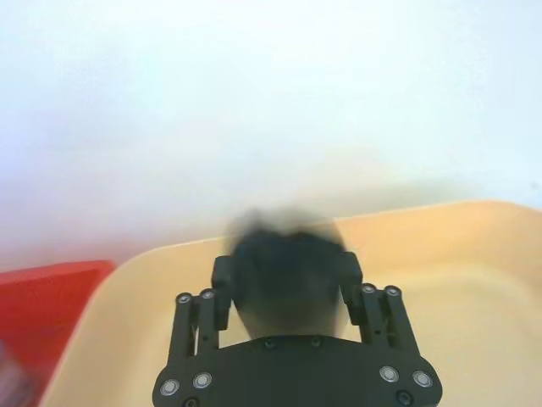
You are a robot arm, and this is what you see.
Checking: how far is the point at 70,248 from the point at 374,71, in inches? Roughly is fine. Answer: 13
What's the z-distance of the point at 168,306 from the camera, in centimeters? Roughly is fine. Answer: 31
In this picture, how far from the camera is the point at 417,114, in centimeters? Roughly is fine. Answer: 28
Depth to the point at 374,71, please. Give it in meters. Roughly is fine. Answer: 0.25
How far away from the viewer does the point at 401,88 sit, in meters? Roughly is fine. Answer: 0.26
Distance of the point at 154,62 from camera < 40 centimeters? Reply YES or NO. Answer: YES
